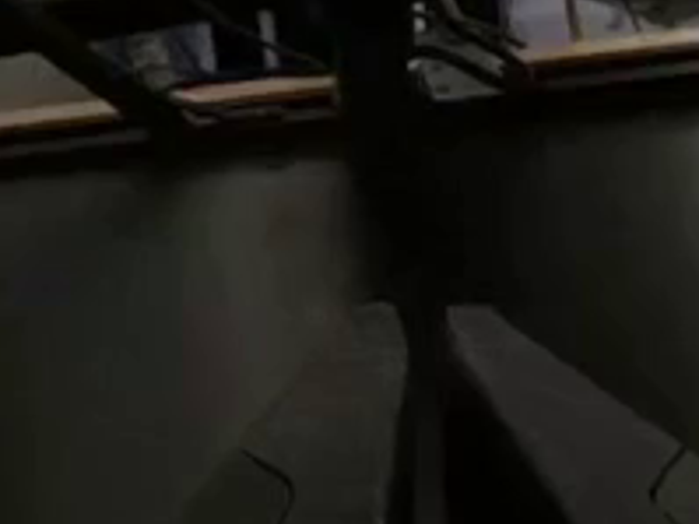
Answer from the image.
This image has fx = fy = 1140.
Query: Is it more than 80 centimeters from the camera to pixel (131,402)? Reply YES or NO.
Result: NO
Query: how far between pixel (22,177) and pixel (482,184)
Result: 30.8 centimeters
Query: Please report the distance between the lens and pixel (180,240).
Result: 60.8 centimeters
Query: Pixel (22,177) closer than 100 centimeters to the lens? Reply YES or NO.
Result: YES
